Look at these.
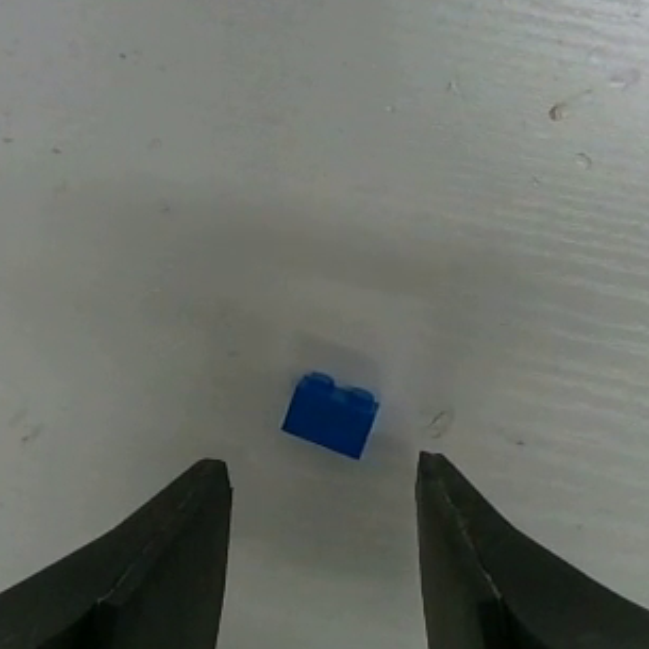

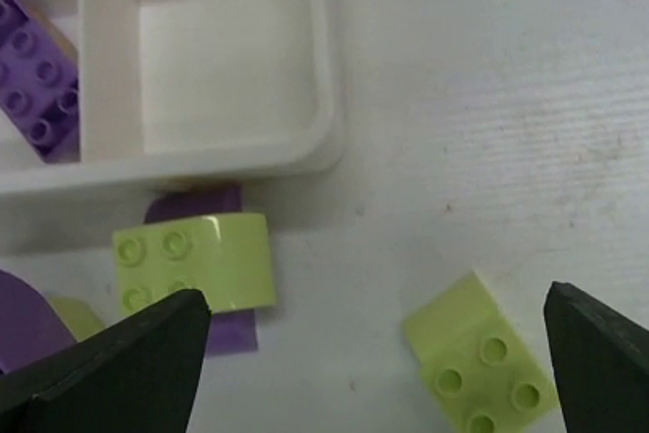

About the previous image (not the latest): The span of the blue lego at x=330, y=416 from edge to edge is 1.6 cm.
